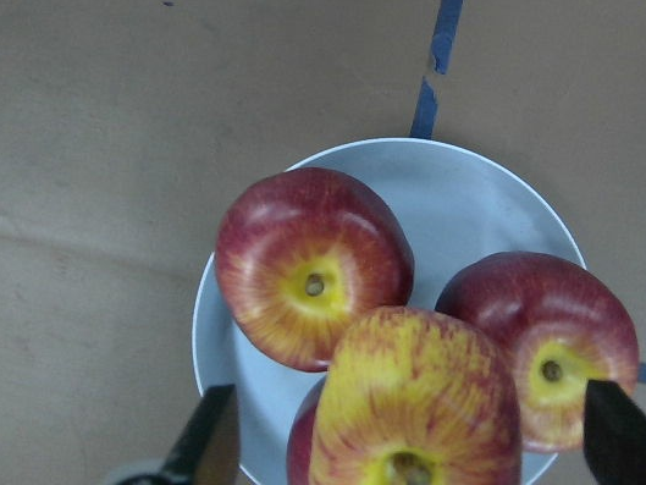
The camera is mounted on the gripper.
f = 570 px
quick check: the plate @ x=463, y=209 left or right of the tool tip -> right
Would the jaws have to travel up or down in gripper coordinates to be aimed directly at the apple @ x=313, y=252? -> up
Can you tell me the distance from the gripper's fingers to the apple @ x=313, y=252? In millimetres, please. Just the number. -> 62
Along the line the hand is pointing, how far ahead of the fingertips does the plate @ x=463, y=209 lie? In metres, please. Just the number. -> 0.108
